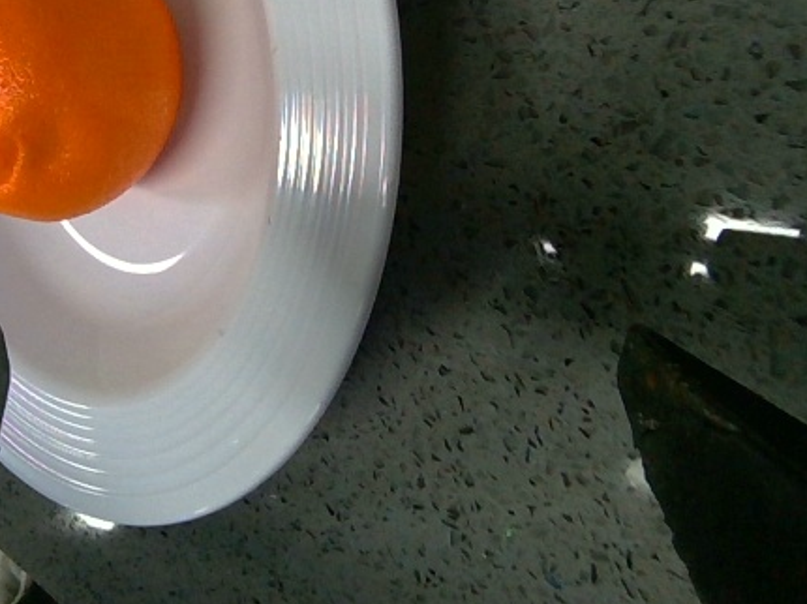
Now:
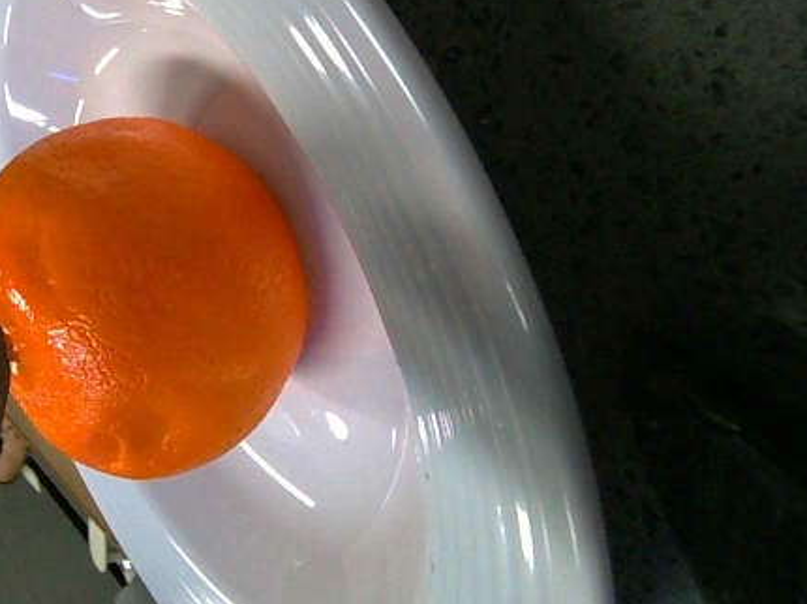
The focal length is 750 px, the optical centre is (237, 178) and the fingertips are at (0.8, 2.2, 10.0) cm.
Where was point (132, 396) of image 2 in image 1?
[46, 100]
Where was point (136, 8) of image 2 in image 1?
out of view
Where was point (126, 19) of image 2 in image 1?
out of view
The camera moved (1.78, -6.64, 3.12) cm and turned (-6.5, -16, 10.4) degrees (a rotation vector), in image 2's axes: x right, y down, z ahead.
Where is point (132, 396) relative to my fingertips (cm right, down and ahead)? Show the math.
In image 1: (46, 100)
Lens distortion: small
With the camera's turn undone = (46, 100) rotated by (6.5, 16, -10.4) degrees = (239, 33)
Parallax in y = 33 − 396 = -363 px
Pixels from centre = 33 − 178 = -145 px
Depth = (focal length × move down − pixels from centre × move ahead) ÷ parallax = (750 × (-6.64) − (-145) × 3.12) ÷ (-363) = (-4980 − (-452.4)) ÷ (-363) = -4527.6 ÷ (-363) = 12.5 cm
Right of the camera = (x − centre x) × depth ÷ focal length = (132 − 237) × 12.5 ÷ 750 = -1.8 cm
Down from the camera = (y − centre y) × depth ÷ focal length = (396 − 178) × 12.5 ÷ 750 = 3.6 cm
From the fingertips = (right, down, depth) − fingertips = (-1.8, 3.6, 12.5) − (0.8, 2.2, 10.0) = (-2.6, 1.4, 2.5) cm
Between the fingers? no
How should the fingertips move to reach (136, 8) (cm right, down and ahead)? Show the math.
In image 1: out of view, so can't triangulate
Depth ≈ 16.0 cm
Right of the camera = (x − centre x) × depth ÷ focal length = (136 − 237) × 16.0 ÷ 750 = -2.2 cm
Down from the camera = (y − centre y) × depth ÷ focal length = (8 − 178) × 16.0 ÷ 750 = -3.6 cm
From the fingertips = (right, down, depth) − fingertips = (-2.2, -3.6, 16.0) − (0.8, 2.2, 10.0) = (-3.0, -5.8, 6.0) cm
Between the fingers? no
